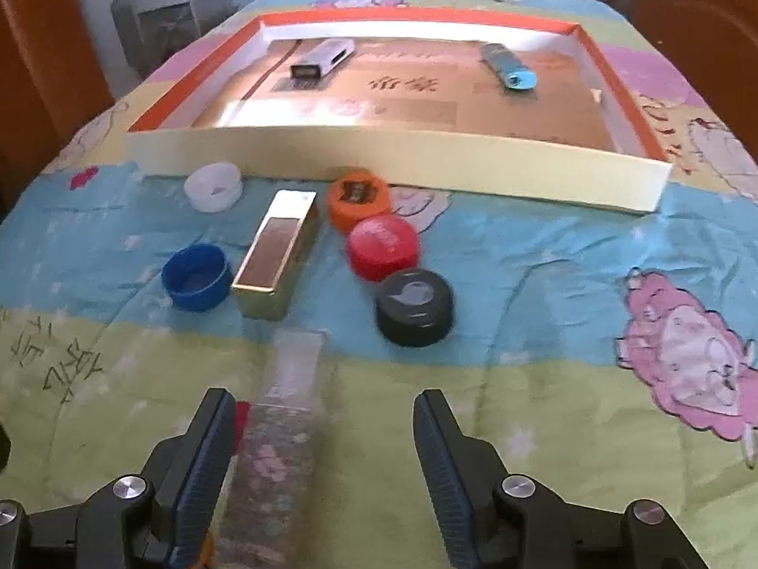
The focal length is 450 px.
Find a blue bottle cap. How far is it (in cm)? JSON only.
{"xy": [195, 277], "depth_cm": 19.4}
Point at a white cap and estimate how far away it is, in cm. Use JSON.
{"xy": [213, 186], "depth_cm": 22.9}
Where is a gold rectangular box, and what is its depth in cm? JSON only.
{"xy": [275, 258], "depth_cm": 17.7}
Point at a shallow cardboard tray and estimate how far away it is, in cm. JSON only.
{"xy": [396, 159], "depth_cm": 21.0}
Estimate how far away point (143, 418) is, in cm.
15.4
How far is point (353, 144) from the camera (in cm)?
21.0
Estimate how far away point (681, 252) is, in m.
0.170
